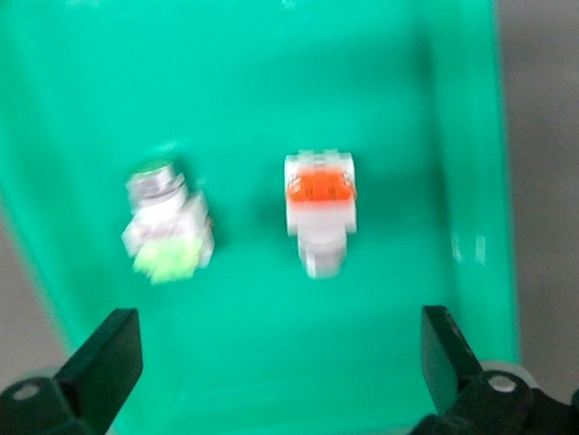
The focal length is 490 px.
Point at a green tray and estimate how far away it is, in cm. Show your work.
Position in the image: (286, 15)
Opposite edges: (8, 225), (503, 110)
Size in pixels = √((503 - 8)² + (225 - 110)²) = 508 px
True size ≈ 26.9 cm
Distance from the camera = focal length · true size / size in pixels = 490 · 26.9 / 508 = 25.9 cm
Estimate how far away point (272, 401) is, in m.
0.335
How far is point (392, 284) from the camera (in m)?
0.310
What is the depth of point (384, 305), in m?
0.316
